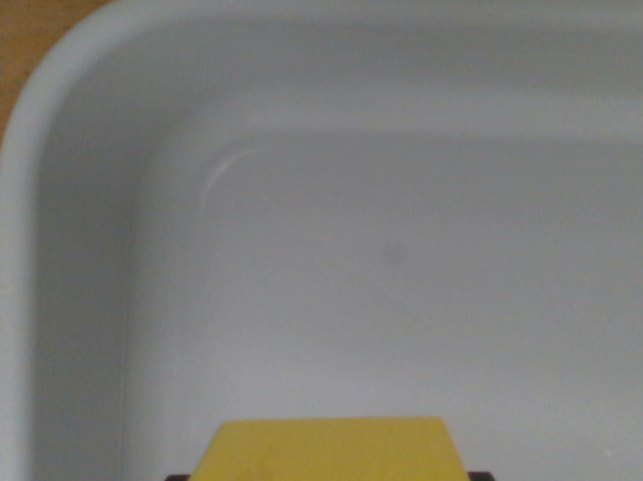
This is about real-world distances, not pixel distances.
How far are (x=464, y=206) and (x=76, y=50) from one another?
22.0cm

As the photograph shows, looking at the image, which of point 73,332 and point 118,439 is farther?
point 118,439

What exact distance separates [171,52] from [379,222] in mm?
150

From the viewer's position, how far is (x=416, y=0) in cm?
30.5

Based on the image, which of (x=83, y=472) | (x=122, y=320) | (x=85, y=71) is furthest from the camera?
(x=122, y=320)

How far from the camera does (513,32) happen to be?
12.37 inches

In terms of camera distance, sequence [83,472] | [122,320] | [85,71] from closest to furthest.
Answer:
[85,71], [83,472], [122,320]

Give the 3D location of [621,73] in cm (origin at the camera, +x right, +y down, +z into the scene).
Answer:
(14.7, -8.2, 37.4)

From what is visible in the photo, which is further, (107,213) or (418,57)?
(107,213)

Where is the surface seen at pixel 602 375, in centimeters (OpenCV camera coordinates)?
(15.8, 7.6, 42.7)

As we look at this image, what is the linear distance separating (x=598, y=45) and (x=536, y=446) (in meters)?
0.228

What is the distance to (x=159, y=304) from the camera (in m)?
0.433

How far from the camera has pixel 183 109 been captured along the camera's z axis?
0.410 m

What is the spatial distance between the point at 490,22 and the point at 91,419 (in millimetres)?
271

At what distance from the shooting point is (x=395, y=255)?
0.429 metres

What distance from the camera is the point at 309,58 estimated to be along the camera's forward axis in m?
0.366

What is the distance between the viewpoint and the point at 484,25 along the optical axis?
0.309 meters

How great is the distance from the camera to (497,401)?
1.416 feet

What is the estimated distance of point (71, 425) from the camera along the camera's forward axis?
0.372 meters

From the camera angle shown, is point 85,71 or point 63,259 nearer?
point 85,71

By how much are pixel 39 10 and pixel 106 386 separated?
0.707ft

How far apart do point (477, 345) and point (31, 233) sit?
243mm

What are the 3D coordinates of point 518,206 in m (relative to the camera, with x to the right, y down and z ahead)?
(0.110, -0.019, 0.423)
